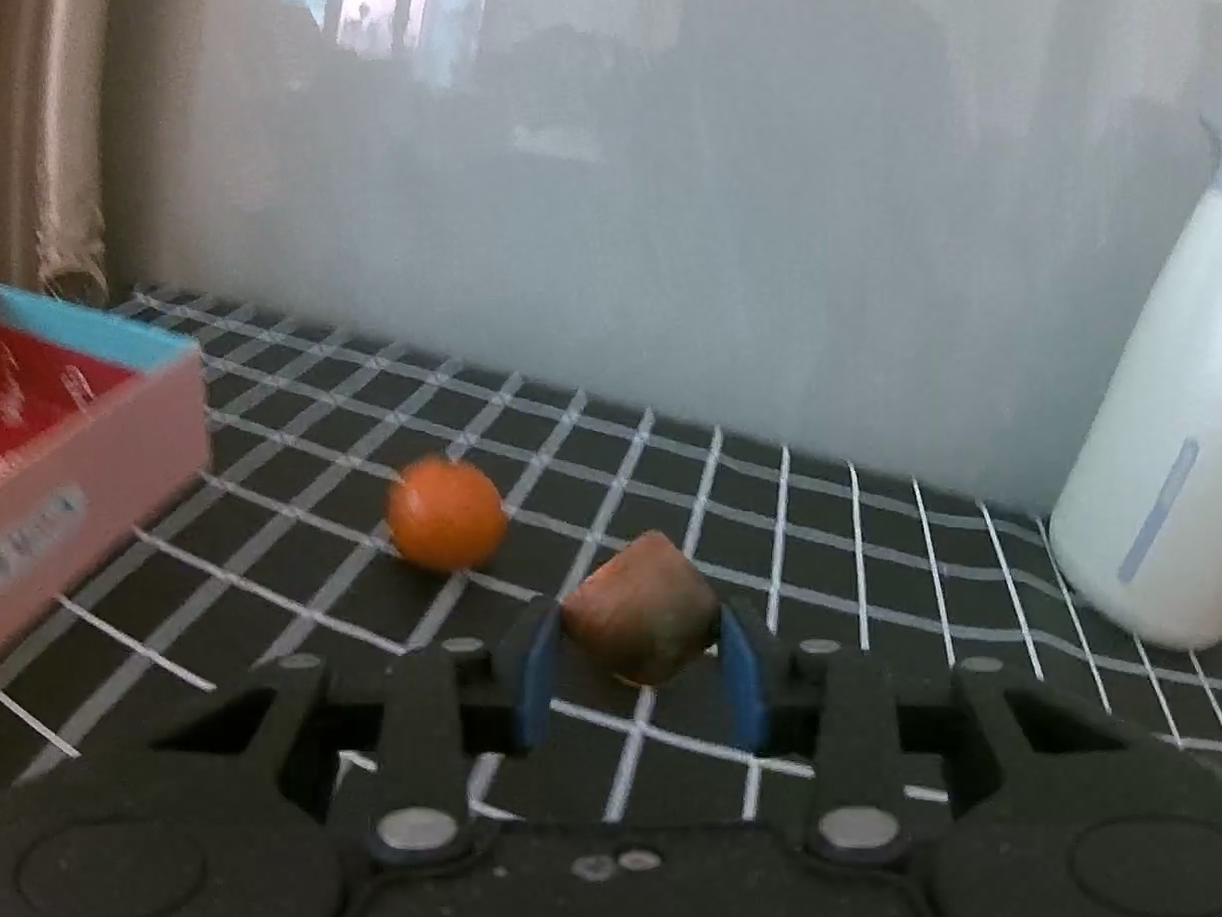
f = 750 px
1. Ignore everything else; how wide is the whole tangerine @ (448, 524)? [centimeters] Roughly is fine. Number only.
4
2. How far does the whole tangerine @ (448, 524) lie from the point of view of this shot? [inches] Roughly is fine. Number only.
10
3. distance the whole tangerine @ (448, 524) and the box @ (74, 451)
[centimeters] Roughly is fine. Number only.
13
